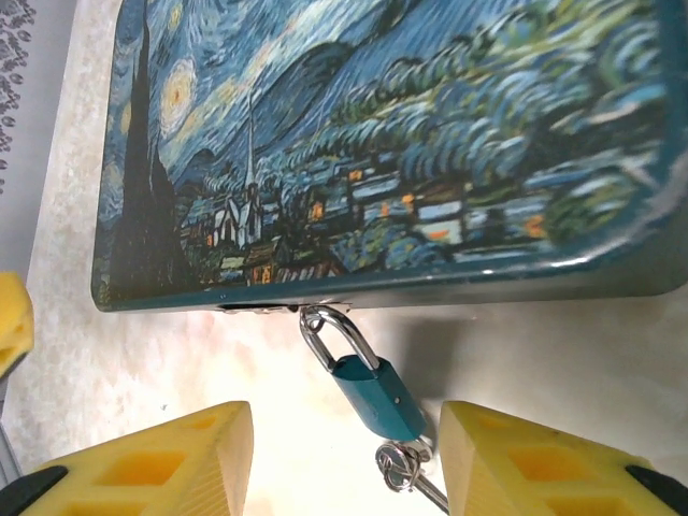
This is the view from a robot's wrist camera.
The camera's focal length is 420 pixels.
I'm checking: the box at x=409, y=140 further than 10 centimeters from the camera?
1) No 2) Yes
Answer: 1) No
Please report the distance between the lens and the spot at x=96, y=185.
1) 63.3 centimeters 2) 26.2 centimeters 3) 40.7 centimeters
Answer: 3) 40.7 centimeters
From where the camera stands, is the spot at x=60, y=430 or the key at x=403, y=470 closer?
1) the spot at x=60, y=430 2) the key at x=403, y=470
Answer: 2) the key at x=403, y=470
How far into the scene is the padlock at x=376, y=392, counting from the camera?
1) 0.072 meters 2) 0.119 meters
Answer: 2) 0.119 meters
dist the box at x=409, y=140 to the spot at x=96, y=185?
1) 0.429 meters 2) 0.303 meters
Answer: 1) 0.429 meters
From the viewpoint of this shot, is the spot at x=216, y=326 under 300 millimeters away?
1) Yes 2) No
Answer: 1) Yes
